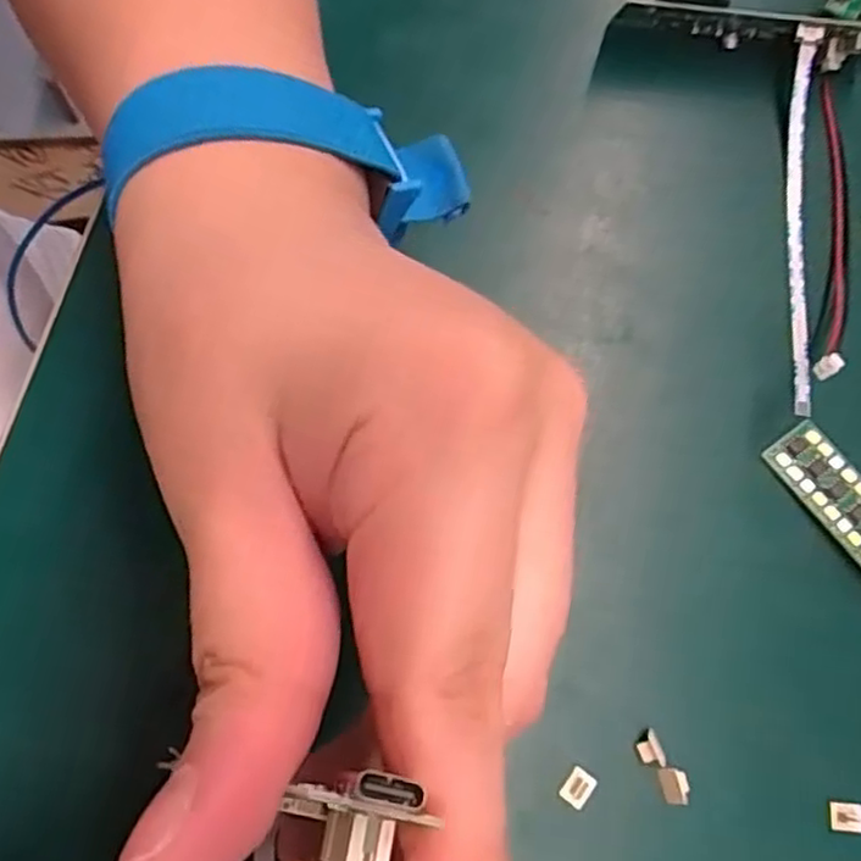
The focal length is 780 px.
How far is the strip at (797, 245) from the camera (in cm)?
23.2
